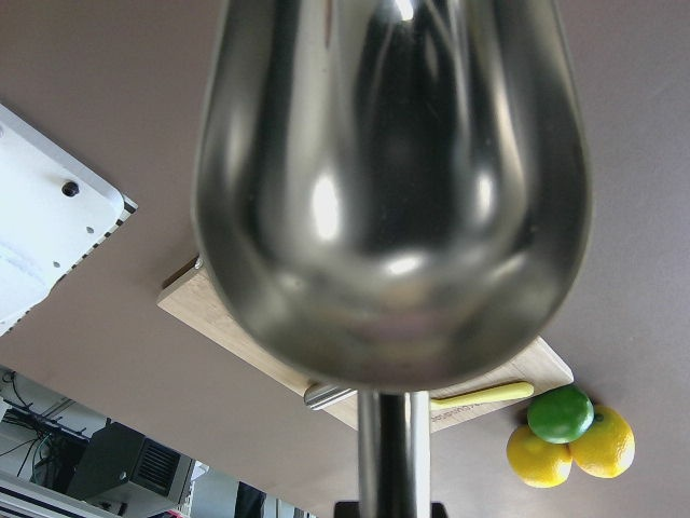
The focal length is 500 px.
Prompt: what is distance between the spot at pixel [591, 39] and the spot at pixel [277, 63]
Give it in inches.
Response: About 9.3 in.

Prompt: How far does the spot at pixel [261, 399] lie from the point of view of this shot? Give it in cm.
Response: About 56.9 cm.

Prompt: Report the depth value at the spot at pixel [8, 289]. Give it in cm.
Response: About 41.6 cm.

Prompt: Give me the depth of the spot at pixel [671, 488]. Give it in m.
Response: About 0.652 m.

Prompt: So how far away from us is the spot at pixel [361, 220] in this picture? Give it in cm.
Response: About 12.3 cm.

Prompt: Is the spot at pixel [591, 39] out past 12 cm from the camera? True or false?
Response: True.

